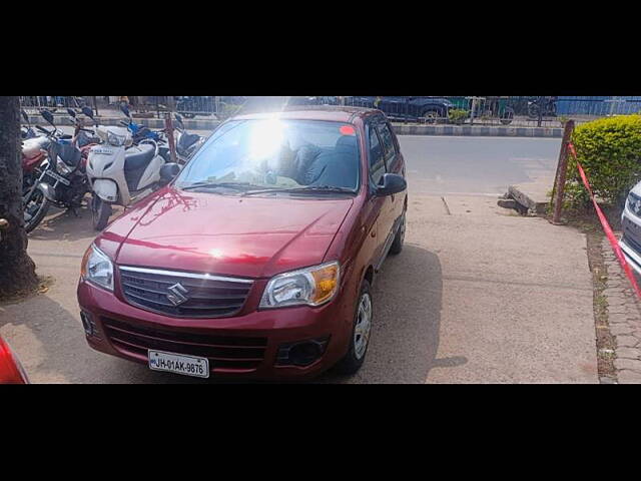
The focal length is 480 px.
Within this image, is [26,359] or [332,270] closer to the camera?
[332,270]

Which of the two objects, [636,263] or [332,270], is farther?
[636,263]

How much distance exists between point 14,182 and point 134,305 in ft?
7.31

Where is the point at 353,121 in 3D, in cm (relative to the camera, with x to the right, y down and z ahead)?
(28, -102, 410)

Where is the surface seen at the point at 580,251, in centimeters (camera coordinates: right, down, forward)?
(298, 12, 549)

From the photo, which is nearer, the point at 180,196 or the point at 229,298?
the point at 229,298

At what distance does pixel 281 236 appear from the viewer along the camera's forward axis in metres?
2.79

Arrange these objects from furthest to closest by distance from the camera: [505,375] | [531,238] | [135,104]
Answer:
[135,104] → [531,238] → [505,375]

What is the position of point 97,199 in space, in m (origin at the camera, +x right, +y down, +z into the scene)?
(-2.94, -0.53, 6.30)

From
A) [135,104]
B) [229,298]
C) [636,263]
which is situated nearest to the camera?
[229,298]

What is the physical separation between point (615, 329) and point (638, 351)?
0.34m

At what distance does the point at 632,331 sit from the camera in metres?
3.69

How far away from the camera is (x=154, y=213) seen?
3199 mm

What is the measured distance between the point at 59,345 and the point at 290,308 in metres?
2.02

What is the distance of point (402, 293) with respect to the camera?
4.38 metres

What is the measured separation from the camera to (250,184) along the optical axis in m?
3.60

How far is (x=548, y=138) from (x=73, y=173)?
15.7m

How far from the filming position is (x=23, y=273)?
4.24 m

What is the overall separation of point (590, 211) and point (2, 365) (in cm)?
689

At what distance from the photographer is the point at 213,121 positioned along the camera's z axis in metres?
18.4

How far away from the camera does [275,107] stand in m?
4.70

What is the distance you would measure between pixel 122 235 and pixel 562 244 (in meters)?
4.95

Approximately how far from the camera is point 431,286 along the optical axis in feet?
14.9
